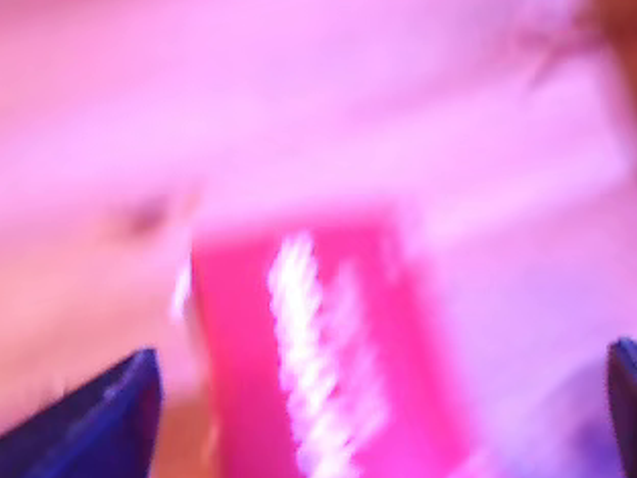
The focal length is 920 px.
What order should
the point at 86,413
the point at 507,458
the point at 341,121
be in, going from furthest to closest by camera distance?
the point at 341,121 > the point at 507,458 > the point at 86,413

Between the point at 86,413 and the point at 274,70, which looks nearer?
the point at 86,413

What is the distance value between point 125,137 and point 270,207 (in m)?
0.05

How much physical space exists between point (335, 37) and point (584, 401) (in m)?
0.13

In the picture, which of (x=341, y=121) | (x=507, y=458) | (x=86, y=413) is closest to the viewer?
(x=86, y=413)

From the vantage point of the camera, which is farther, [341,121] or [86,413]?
[341,121]

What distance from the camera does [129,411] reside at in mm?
116

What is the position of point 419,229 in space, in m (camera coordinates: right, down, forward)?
(0.025, -0.002, 0.226)

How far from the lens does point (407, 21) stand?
0.27 metres

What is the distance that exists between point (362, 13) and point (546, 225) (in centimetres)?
9.3

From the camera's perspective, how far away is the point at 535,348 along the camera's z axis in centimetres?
20.4

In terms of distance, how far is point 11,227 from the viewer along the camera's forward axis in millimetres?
234

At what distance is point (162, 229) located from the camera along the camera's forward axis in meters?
0.23

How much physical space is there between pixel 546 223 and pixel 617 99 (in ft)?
0.16

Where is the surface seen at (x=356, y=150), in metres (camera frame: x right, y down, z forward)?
(0.010, -0.024, 0.243)

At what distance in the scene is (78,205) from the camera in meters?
0.24

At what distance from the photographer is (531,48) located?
0.26 meters

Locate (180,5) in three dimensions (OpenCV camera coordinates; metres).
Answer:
(-0.043, -0.073, 0.283)

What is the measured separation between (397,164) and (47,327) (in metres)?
0.09

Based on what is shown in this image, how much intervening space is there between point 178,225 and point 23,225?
39mm

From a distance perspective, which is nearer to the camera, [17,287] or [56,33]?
[17,287]

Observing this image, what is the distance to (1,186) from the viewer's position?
0.24m

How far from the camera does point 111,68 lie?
0.877 feet
